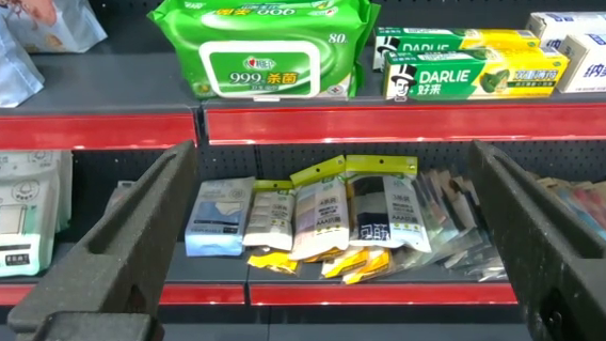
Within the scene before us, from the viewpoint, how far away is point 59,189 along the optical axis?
2.547 ft

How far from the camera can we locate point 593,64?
0.38 metres

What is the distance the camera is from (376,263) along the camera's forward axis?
0.66 metres

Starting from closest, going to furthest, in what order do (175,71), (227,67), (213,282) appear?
1. (227,67)
2. (175,71)
3. (213,282)

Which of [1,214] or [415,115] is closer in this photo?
[415,115]

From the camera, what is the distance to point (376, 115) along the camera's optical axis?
1.248 feet

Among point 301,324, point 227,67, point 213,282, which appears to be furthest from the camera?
point 301,324

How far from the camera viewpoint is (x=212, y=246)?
72.1 centimetres

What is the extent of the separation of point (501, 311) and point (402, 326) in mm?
273

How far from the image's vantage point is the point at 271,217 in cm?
76.0

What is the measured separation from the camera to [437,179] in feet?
2.75

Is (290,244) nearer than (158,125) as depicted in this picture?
No

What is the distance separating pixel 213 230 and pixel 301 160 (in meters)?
0.26

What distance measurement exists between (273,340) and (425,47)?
87.6 centimetres

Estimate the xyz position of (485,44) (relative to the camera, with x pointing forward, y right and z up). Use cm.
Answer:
(39.7, 20.8, 14.4)

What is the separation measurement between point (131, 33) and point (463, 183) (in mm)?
753

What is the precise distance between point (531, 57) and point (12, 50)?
57.3cm

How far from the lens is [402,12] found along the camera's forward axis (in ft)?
1.92

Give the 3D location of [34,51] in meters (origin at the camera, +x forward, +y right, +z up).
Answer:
(0.494, -0.383, 0.169)

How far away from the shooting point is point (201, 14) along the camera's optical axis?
31.4cm

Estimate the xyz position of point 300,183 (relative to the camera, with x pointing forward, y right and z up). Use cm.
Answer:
(82.1, -0.7, -2.9)

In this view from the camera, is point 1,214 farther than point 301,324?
No

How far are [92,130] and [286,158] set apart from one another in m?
0.48
